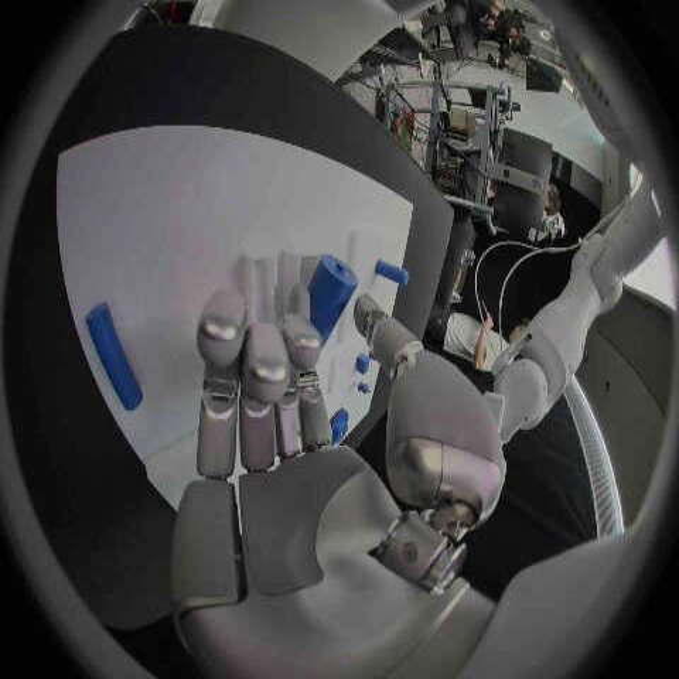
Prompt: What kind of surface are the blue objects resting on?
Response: They are resting on a flat white surface.

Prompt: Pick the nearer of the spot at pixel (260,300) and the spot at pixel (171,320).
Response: The spot at pixel (171,320)

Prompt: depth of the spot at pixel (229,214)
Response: 3.7 in

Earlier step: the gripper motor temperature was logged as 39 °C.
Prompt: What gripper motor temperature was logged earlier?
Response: The gripper motor temperature was logged as 39 °C.

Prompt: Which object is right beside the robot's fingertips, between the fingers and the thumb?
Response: A thick blue cylinder is between the fingers and the thumb.

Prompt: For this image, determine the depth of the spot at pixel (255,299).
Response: 5.0 in

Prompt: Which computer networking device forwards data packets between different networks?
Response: A router

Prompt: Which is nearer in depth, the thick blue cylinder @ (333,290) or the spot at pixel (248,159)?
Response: The spot at pixel (248,159)

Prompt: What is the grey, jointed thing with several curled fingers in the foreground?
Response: A robot hand

